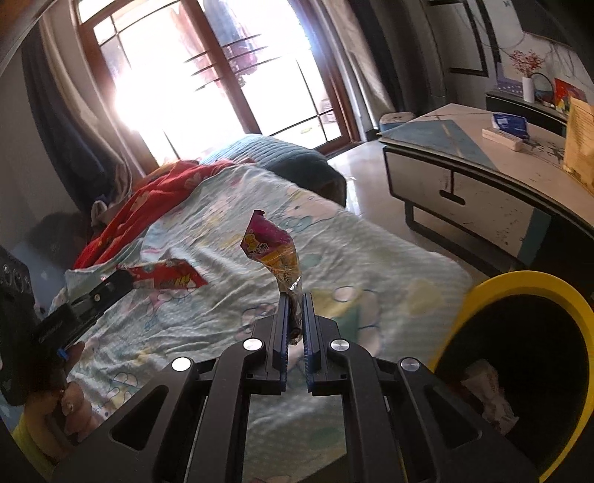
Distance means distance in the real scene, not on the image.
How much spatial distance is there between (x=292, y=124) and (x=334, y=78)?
56.7cm

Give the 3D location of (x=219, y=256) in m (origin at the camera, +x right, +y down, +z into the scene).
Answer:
(-0.099, 0.016, 0.287)

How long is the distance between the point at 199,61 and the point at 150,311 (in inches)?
69.60

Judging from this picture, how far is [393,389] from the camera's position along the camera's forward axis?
64 mm

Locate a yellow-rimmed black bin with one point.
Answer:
(520,282)

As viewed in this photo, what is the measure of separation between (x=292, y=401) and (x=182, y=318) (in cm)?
16.0

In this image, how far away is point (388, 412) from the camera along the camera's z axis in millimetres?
48

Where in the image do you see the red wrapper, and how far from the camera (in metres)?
[167,277], 0.159 metres

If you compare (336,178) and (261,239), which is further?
(336,178)

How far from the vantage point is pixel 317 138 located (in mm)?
1886

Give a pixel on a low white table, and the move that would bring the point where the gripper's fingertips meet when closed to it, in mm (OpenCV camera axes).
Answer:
[482, 178], offset (521, -219, 326)

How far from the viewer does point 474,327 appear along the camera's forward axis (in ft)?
0.59

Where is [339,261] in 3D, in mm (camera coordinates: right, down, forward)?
(41, 16, 207)

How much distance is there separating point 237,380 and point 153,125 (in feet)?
5.97

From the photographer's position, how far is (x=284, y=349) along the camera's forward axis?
0.08 meters

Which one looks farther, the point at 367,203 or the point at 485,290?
the point at 367,203

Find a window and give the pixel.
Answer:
(208, 74)

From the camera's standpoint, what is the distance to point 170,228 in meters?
0.43

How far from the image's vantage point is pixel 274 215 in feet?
1.02

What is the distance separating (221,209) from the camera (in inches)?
15.28

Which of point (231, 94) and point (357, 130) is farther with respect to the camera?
point (357, 130)
